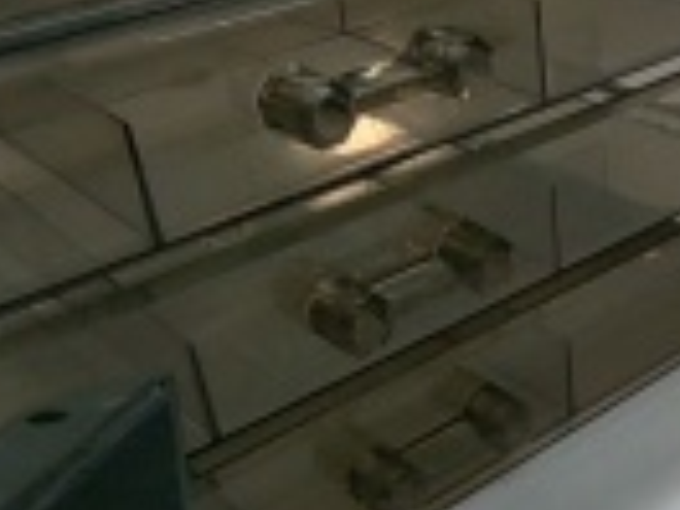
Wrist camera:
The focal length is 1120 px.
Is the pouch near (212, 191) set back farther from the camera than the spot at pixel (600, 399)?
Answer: No pouch in view.
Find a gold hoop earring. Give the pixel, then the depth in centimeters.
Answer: Gold hoop earring not found.
